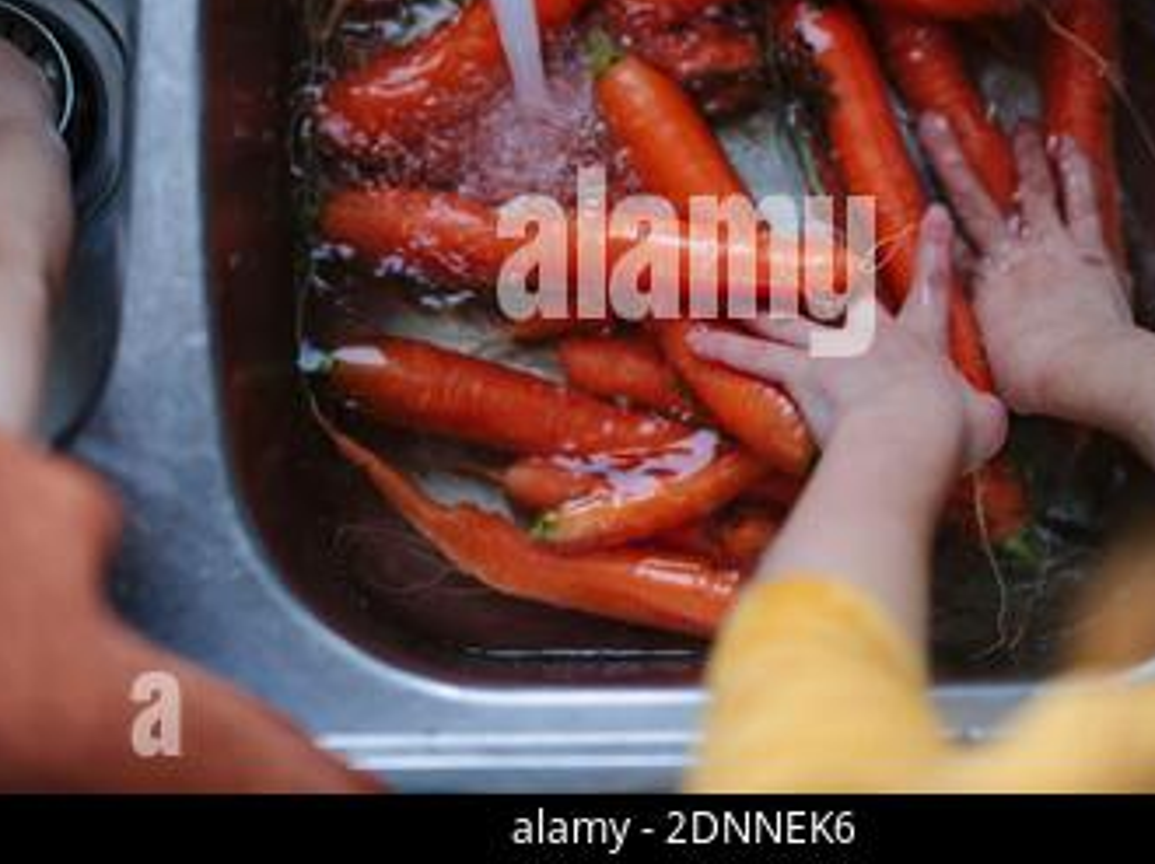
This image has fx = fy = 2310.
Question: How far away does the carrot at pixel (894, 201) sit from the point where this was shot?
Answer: 78.1 centimetres.

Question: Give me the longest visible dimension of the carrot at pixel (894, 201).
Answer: 19.0 centimetres.

